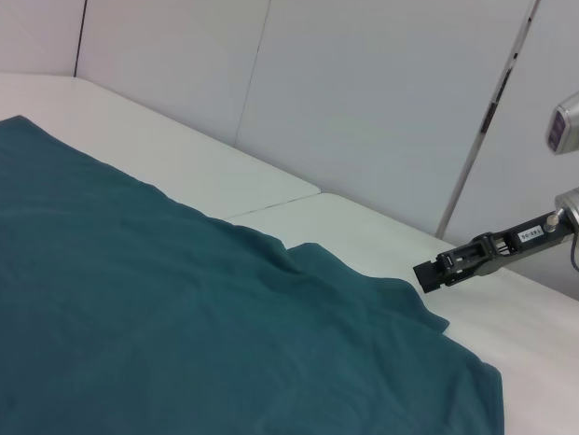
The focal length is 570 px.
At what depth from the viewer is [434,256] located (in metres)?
0.754

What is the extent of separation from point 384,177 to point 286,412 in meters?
0.547

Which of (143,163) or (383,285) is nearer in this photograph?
(383,285)

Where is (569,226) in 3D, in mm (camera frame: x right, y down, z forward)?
(259, 8, 535)

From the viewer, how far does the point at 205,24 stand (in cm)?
96.5

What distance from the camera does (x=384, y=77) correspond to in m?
0.836

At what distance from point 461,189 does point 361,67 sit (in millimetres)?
231

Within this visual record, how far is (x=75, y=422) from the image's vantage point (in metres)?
0.314

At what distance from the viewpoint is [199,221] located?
619 millimetres

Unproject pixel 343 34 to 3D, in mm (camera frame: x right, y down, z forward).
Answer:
(80, -273, 853)

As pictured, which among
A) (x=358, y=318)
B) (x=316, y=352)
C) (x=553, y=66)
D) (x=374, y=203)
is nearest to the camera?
(x=316, y=352)

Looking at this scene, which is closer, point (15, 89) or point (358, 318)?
point (358, 318)

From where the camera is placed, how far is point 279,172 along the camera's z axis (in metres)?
0.923

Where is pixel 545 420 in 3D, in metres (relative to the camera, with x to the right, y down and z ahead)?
(0.204, 0.162, 0.459)

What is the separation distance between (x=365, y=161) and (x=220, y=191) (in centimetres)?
25.0

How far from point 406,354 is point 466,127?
16.58 inches

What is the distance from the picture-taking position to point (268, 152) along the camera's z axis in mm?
956

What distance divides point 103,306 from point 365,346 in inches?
8.35

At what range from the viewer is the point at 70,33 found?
3.502ft

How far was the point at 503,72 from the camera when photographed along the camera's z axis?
760 millimetres

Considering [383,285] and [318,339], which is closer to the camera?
[318,339]

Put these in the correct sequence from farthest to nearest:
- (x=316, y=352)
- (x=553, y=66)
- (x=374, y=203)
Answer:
(x=374, y=203) > (x=553, y=66) > (x=316, y=352)

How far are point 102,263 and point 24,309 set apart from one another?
94 mm
